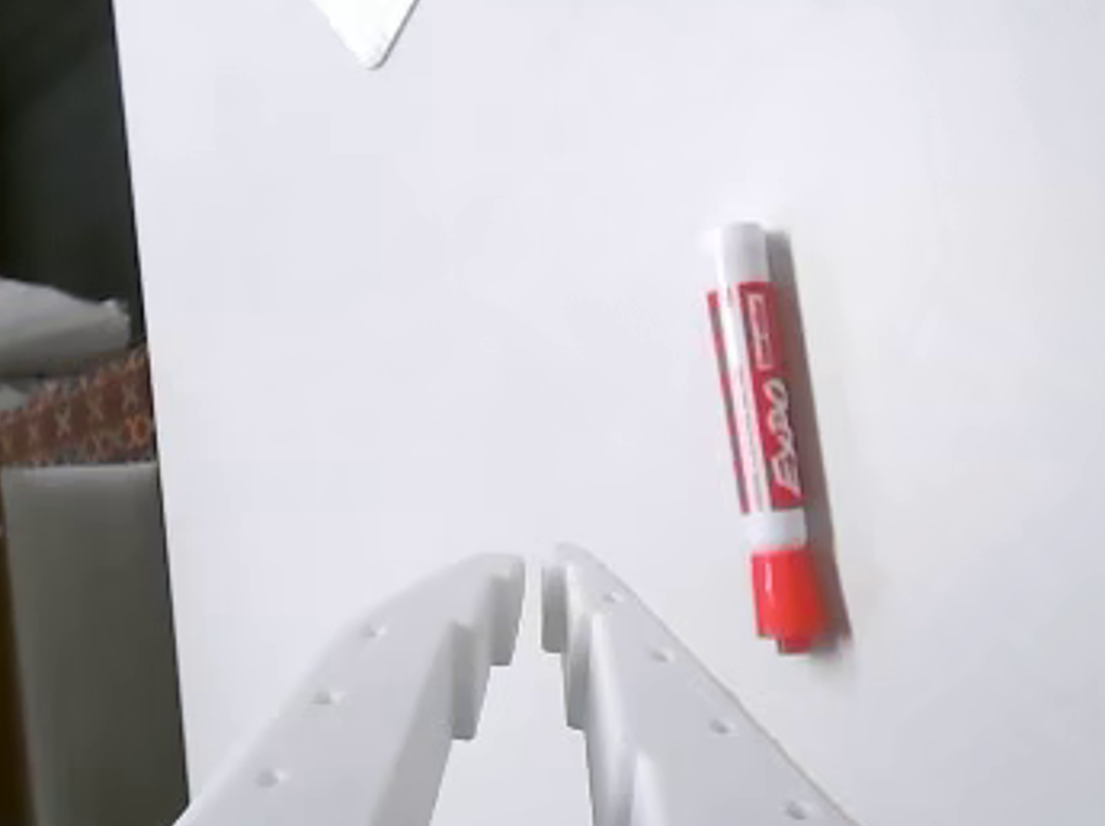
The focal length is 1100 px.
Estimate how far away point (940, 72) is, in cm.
28.1
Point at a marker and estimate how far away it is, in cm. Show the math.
Position in the image: (751, 347)
Opposite edges: (732, 225), (796, 652)
Size in pixels = √((796 - 732)² + (652 - 225)²) = 432 px
Actual size ≈ 11.8 cm
Depth = focal length × actual size / size in pixels = 1100 × 11.8 / 432 = 30.0 cm
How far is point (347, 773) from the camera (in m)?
0.095
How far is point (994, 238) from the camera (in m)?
0.273
